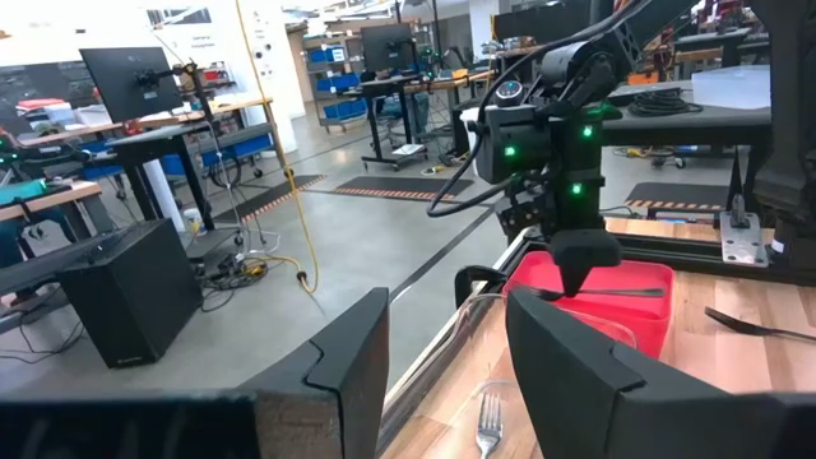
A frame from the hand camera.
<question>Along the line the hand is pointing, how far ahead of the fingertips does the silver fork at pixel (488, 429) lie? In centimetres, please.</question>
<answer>22.0 cm</answer>
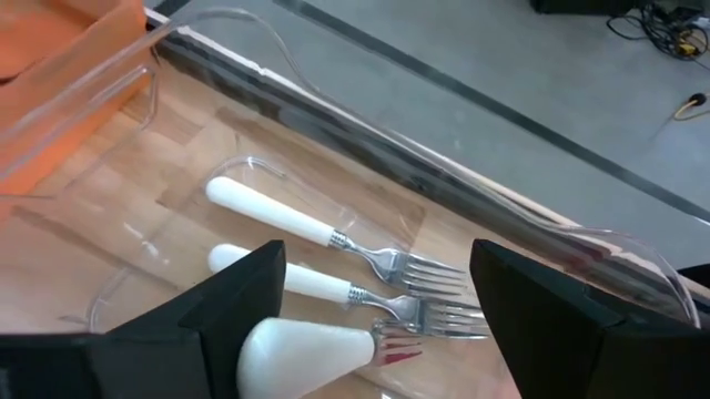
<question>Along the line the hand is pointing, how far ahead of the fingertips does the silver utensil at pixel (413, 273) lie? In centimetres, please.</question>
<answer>11.0 cm</answer>
